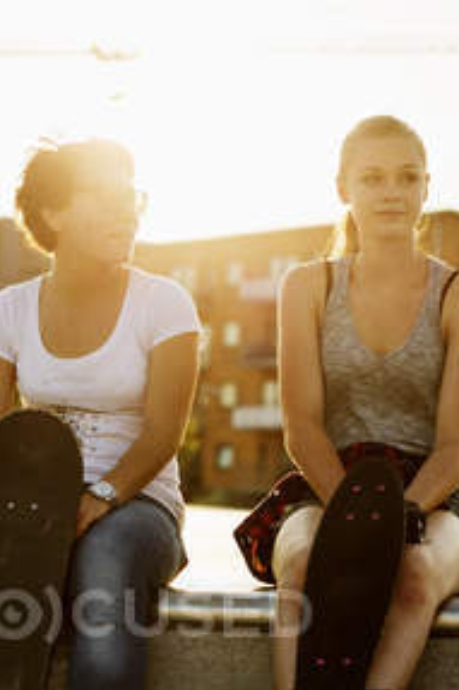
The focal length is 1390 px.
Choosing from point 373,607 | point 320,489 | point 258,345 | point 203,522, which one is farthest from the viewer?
point 258,345

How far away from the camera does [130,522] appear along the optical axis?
2.96m

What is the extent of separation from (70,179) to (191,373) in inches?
21.9

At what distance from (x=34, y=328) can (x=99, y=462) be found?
1.30ft

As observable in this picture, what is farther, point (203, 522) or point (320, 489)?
point (203, 522)

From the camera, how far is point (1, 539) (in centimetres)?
281

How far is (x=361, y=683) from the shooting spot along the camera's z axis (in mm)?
2620

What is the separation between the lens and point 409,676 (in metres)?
2.72

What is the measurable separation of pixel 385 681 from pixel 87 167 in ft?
4.60

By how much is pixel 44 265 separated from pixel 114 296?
230ft

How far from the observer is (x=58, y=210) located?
3.35 metres

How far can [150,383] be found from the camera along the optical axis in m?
3.21

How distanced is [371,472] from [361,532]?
0.40 ft

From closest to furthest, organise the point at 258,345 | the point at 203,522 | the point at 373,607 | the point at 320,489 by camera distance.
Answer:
the point at 373,607 < the point at 320,489 < the point at 203,522 < the point at 258,345

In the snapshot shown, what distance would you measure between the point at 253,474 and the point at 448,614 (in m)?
50.3

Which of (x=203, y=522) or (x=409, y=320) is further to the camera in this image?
(x=203, y=522)

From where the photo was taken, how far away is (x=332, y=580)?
272cm

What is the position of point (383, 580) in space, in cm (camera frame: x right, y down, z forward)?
(30, 46, 271)

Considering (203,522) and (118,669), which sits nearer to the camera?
(118,669)

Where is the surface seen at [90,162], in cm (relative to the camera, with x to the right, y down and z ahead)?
(-33, -43, 332)

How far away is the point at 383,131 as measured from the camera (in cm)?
333

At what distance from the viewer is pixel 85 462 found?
3.19 metres

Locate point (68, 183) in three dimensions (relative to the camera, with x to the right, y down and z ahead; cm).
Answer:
(-38, -38, 332)
